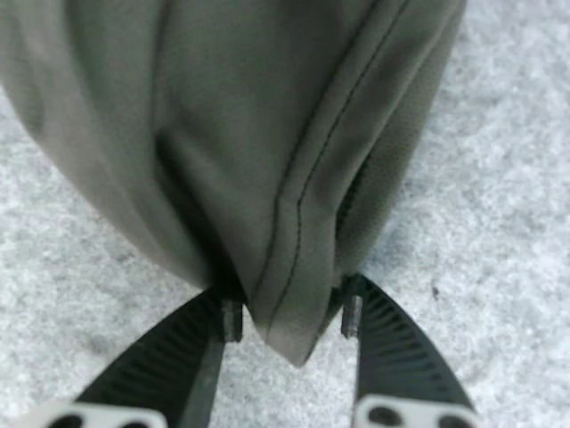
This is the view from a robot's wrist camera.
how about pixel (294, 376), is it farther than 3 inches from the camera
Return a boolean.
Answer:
true
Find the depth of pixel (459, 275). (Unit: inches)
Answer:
4.9 inches
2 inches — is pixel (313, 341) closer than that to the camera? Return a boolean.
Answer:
false
